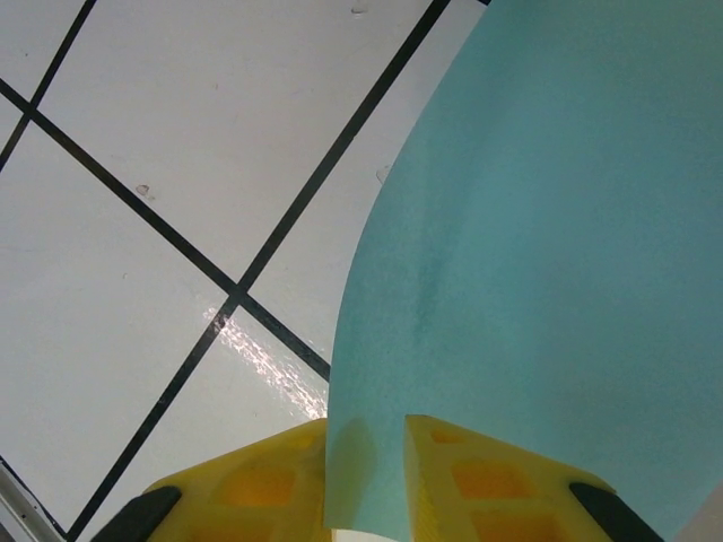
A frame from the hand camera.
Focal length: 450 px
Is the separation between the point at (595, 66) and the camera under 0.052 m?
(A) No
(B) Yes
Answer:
A
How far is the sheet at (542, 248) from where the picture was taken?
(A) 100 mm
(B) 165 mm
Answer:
A
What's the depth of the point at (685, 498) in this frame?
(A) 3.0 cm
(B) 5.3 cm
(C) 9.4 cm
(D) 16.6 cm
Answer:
C
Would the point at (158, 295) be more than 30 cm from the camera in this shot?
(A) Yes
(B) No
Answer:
B
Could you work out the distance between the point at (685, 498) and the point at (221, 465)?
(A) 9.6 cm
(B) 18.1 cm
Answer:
A
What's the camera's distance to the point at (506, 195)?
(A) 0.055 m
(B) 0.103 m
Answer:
B
